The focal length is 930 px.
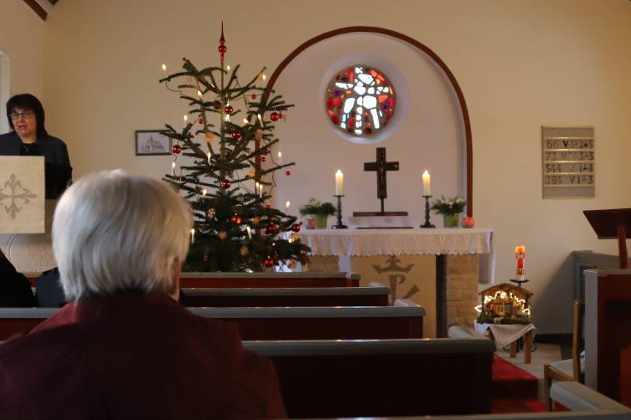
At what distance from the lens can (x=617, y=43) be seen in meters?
9.13

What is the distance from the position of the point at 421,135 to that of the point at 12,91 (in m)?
3.85

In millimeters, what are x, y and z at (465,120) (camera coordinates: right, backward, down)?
(1470, -9042, -874)

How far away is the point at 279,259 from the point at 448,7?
4849 millimetres

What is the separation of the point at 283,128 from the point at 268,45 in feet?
2.66

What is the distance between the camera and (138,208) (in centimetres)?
135

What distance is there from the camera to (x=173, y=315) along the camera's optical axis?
49.5 inches

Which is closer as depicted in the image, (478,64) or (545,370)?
(545,370)

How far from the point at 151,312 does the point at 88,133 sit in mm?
7746

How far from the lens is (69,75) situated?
28.5 ft

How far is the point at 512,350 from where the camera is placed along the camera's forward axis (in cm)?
738

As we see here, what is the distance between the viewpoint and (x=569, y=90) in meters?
9.12

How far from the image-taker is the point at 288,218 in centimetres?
511

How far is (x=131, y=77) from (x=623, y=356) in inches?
245

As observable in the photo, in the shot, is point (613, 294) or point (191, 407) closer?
point (191, 407)

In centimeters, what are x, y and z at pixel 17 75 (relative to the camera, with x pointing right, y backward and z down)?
(-242, -768, -109)

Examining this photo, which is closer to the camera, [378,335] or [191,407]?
[191,407]

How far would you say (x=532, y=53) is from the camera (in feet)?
29.8

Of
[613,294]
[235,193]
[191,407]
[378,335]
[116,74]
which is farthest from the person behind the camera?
[116,74]

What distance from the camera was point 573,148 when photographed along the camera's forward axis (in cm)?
912

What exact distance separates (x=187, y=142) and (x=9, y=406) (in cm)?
383

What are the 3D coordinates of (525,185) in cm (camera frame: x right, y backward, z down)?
(207, -908, -24)

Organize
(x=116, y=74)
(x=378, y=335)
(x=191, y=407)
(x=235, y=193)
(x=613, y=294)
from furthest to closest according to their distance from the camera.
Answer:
(x=116, y=74)
(x=235, y=193)
(x=613, y=294)
(x=378, y=335)
(x=191, y=407)
